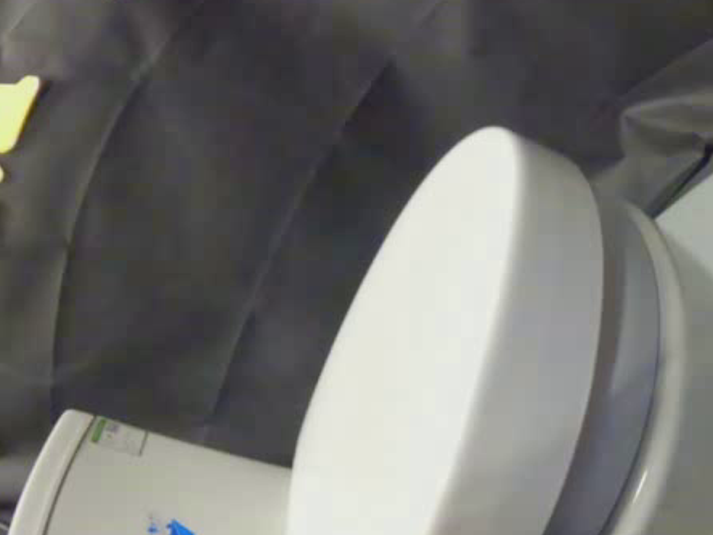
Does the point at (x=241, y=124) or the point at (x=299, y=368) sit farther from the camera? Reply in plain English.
Looking at the point at (x=241, y=124) and the point at (x=299, y=368), the one further back is the point at (x=299, y=368).
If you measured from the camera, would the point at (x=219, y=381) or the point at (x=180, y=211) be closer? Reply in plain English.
Between the point at (x=219, y=381) and the point at (x=180, y=211), the lens is nearest to the point at (x=180, y=211).
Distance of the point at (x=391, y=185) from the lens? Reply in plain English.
From the viewpoint of this photo, the point at (x=391, y=185) is 91 centimetres away.
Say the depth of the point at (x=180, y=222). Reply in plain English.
The camera sees the point at (x=180, y=222) at a depth of 90 centimetres.
